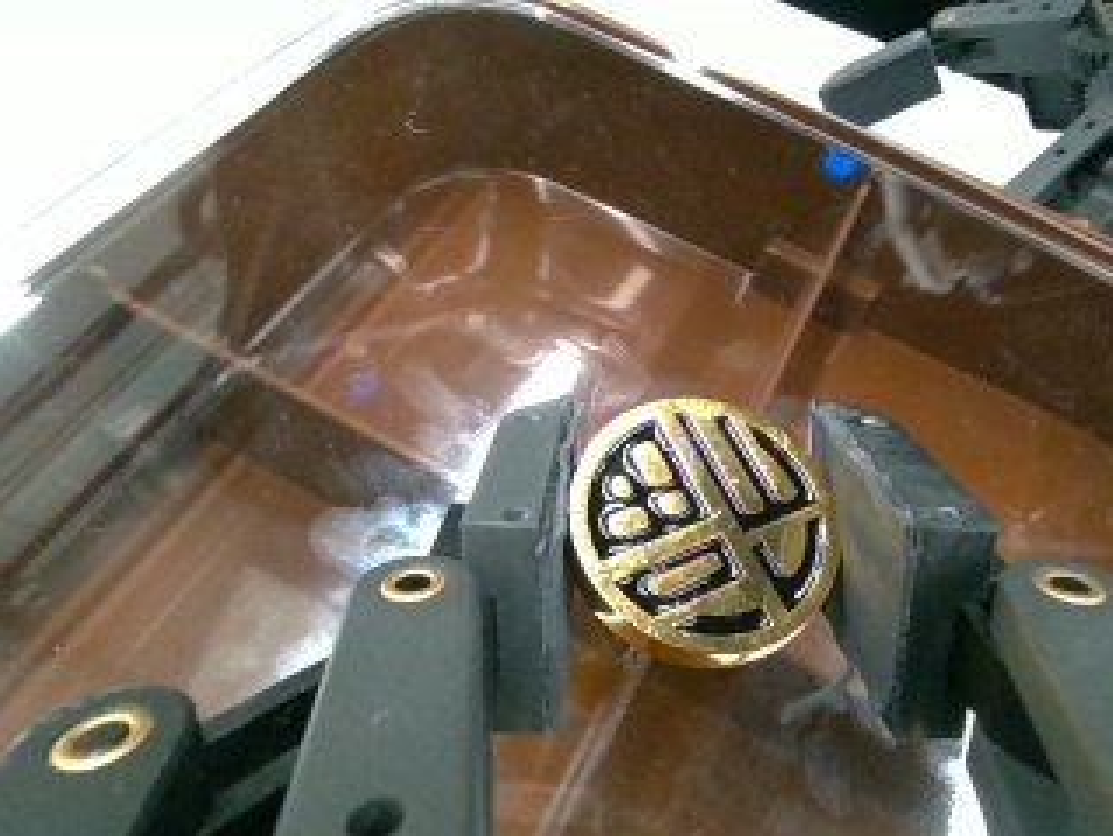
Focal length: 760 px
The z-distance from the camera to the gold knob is 91 mm.
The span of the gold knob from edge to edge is 31 mm.
